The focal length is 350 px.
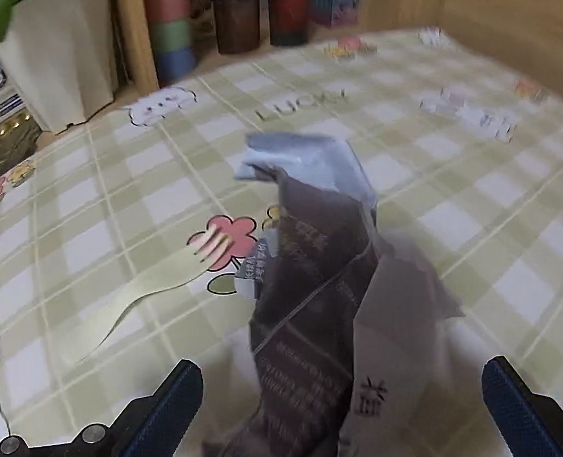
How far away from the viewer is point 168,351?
152 mm

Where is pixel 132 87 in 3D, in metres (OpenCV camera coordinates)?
(-0.212, -0.196, 0.425)

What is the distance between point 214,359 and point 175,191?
12.3 centimetres

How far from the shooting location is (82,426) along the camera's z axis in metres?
0.127

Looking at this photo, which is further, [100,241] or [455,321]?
[100,241]

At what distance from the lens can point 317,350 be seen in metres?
0.094

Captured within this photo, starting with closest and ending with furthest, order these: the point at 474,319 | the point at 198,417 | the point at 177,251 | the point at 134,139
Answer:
the point at 198,417
the point at 474,319
the point at 177,251
the point at 134,139

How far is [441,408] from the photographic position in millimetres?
124

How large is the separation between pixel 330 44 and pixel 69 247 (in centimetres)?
39.6

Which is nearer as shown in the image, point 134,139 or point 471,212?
point 471,212

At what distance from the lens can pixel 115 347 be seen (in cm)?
15.4

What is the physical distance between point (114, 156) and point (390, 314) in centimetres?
26.1

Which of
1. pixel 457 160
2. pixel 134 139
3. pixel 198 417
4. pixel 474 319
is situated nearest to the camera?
pixel 198 417

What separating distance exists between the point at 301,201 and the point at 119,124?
276 mm

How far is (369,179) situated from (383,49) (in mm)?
298

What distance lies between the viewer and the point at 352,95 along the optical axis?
313 millimetres

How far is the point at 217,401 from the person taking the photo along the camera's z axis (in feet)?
0.445

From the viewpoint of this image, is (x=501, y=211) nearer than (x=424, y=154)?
Yes

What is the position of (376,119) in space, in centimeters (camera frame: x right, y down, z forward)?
(7.8, -9.5, 28.0)

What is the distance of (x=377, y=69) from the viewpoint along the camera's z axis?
36.3 cm

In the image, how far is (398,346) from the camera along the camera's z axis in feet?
0.313

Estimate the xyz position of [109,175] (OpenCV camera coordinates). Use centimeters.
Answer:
(-13.8, -4.4, 25.1)

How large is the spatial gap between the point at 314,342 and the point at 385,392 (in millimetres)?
26
